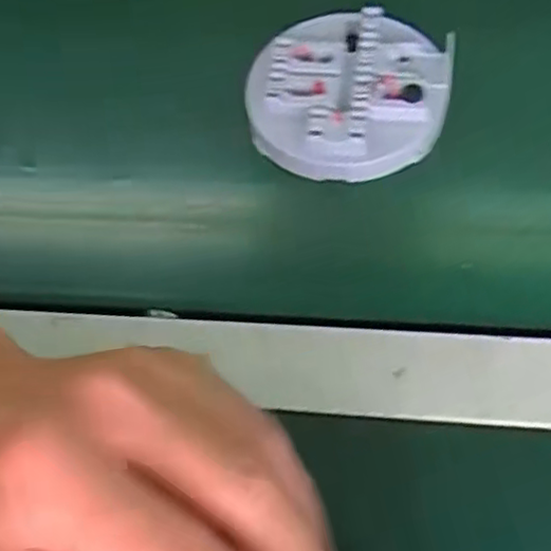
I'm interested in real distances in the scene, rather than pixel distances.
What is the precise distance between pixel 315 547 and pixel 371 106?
0.236m

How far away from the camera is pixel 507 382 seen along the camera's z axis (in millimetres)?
293

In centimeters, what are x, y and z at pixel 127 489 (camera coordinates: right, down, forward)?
(-3.9, 5.6, 18.8)

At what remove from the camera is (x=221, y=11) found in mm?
840

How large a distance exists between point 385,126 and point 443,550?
0.664ft

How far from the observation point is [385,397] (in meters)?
0.298

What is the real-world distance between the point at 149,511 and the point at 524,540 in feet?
0.472

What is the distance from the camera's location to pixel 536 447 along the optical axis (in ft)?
0.908

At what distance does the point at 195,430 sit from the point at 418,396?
0.412ft

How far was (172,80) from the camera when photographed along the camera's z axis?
950 millimetres

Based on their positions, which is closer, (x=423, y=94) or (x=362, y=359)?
(x=362, y=359)

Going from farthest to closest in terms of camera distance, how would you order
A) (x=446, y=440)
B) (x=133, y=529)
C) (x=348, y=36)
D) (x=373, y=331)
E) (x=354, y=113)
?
(x=348, y=36) > (x=354, y=113) > (x=373, y=331) > (x=446, y=440) > (x=133, y=529)

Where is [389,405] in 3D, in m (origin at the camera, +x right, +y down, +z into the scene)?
(0.048, 0.055, 0.297)

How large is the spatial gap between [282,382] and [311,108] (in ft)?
0.475

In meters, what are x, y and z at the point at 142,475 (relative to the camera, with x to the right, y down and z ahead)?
(-0.035, 0.053, 0.190)

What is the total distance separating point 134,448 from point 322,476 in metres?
0.107

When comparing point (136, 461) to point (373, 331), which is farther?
point (373, 331)

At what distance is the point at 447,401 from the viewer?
0.964 feet

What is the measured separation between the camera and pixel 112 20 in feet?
2.722

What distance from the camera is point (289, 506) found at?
0.189 meters

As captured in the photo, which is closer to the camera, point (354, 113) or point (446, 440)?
point (446, 440)

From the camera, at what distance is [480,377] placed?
0.970 feet

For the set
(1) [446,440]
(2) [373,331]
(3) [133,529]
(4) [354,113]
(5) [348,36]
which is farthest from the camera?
(5) [348,36]
